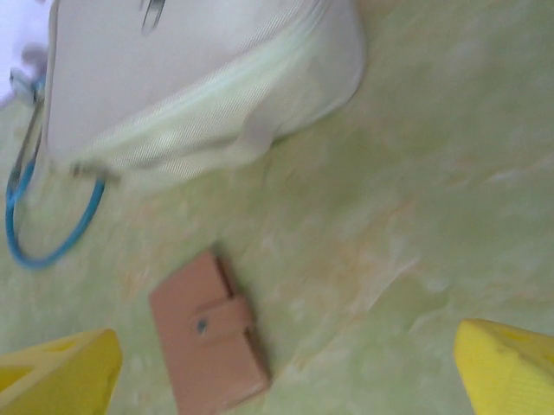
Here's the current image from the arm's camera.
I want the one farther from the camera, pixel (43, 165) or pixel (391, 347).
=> Pixel (43, 165)
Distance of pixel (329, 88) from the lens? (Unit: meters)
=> 0.235 metres
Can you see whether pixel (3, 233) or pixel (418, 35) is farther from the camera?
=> Pixel (3, 233)
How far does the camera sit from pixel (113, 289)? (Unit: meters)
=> 0.323 metres
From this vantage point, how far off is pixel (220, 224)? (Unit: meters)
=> 0.285 metres
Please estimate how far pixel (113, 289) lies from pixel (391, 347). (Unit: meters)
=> 0.257 metres
